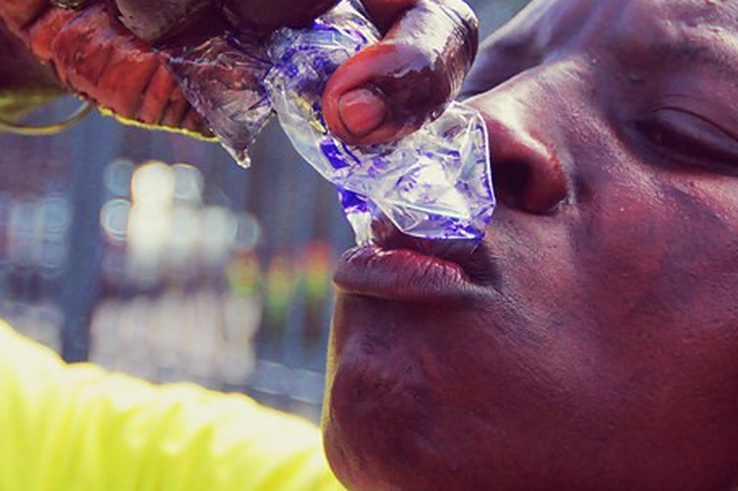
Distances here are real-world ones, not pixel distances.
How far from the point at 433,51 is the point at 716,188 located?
422mm

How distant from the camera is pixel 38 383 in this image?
220 centimetres

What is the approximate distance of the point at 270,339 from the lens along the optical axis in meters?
6.87

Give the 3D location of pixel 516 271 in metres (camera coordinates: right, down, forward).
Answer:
(0.16, 0.03, 1.40)

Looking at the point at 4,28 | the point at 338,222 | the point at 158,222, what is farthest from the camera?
the point at 158,222

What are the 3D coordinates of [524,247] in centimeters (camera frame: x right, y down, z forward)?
(17, 0, 141)

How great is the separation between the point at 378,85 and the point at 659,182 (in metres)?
0.43

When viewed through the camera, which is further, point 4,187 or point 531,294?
point 4,187

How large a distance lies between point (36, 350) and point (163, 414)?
33cm

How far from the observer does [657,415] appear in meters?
1.41

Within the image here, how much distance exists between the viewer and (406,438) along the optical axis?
1.38m

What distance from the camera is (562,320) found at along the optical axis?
140cm

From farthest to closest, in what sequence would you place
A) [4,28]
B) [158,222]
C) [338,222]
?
1. [158,222]
2. [338,222]
3. [4,28]

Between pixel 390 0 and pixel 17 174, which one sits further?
pixel 17 174

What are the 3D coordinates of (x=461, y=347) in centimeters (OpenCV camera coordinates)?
(10, 11, 137)

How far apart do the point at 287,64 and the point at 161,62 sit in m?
0.17

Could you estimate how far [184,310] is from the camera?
763 cm

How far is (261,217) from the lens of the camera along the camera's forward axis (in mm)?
6783

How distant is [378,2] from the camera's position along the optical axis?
1327 mm

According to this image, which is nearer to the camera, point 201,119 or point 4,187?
point 201,119

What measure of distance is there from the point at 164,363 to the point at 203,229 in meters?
0.93

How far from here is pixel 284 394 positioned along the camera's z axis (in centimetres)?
674

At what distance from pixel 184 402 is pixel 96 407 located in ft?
0.47
